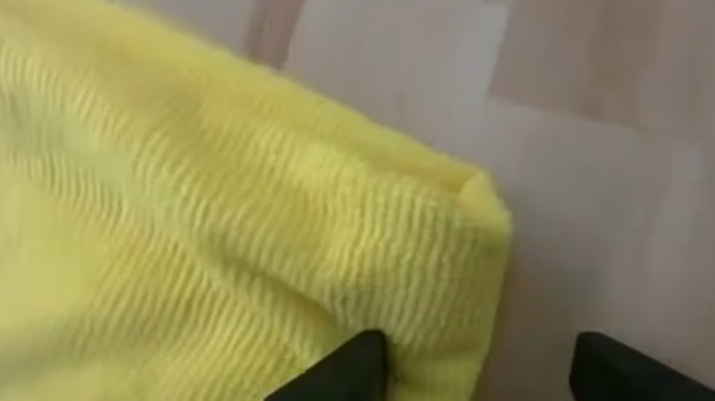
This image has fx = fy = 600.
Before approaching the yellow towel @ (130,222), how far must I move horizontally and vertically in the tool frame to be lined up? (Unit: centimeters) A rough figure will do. Left 7 centimeters, up 2 centimeters.
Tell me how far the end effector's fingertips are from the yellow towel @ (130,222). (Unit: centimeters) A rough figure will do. 7 centimeters.
